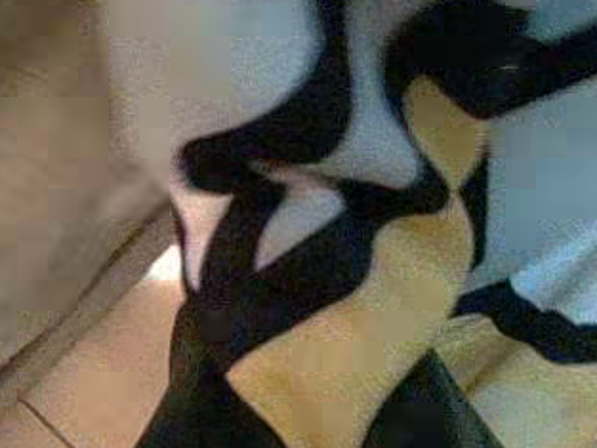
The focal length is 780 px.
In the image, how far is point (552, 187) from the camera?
0.281ft

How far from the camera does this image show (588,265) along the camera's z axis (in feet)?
0.321

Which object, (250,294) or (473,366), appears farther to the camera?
(473,366)

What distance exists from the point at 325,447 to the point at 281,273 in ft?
0.049

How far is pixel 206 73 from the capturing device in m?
0.060

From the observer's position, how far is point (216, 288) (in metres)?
0.069

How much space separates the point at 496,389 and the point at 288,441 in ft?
0.166

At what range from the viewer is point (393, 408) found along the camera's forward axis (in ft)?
0.216

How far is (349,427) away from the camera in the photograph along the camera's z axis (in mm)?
64

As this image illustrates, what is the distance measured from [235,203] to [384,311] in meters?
0.016

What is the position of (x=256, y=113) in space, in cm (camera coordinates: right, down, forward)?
(-0.3, -0.9, 6.2)

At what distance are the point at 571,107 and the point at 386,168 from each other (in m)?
0.025

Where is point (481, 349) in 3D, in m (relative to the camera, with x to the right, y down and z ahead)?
(0.024, 0.017, 0.104)

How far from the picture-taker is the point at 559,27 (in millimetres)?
74

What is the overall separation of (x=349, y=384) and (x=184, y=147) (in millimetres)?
25

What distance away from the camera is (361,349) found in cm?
6.5

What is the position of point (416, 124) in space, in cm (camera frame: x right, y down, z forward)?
(1.0, -0.9, 7.0)

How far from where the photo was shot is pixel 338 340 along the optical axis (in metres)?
0.065

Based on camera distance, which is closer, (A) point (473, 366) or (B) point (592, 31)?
(B) point (592, 31)
